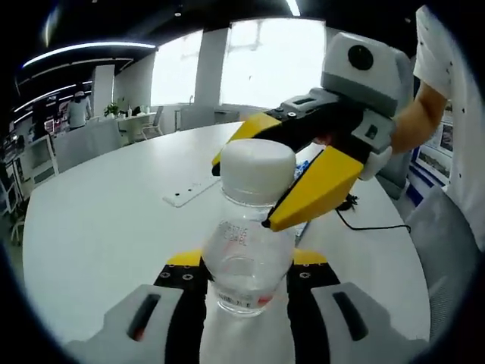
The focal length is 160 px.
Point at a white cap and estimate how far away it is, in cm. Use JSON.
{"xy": [256, 166], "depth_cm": 6.2}
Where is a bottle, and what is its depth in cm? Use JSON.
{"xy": [248, 258], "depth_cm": 7.5}
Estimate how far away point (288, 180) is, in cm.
6.8
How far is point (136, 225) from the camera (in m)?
0.23
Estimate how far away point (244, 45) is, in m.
2.10
